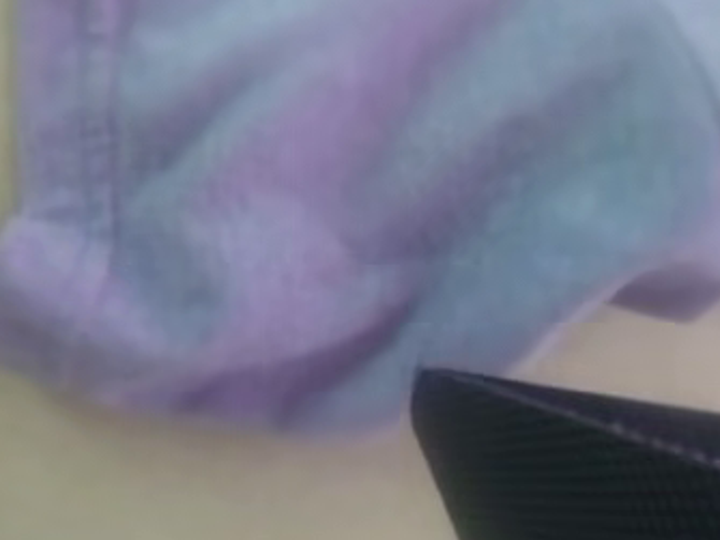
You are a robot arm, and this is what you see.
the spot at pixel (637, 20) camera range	131 millimetres.
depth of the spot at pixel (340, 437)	170 millimetres.
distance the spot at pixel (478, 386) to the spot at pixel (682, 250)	59 millimetres.
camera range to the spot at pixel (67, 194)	151 millimetres.
